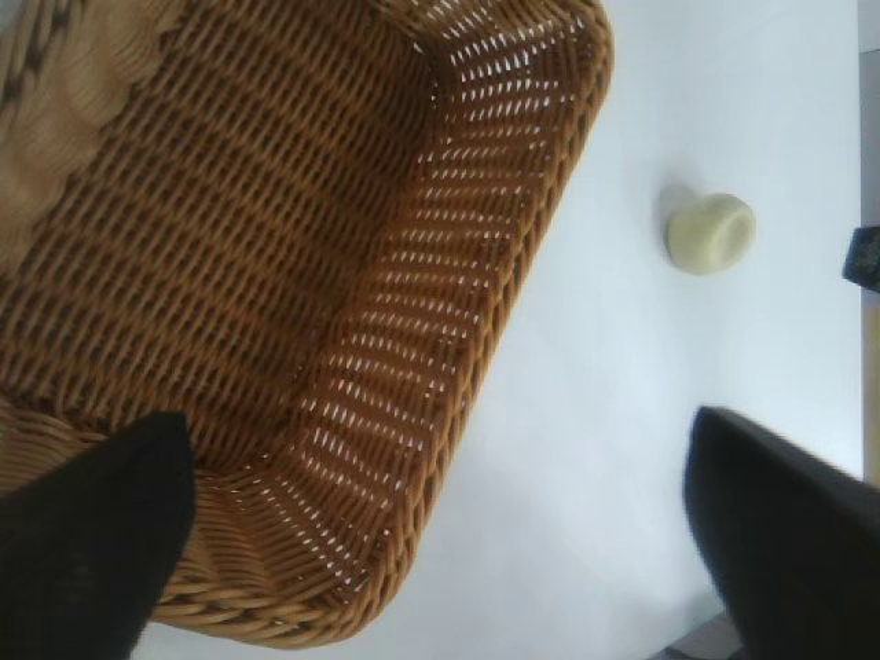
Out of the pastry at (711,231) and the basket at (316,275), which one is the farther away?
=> The pastry.
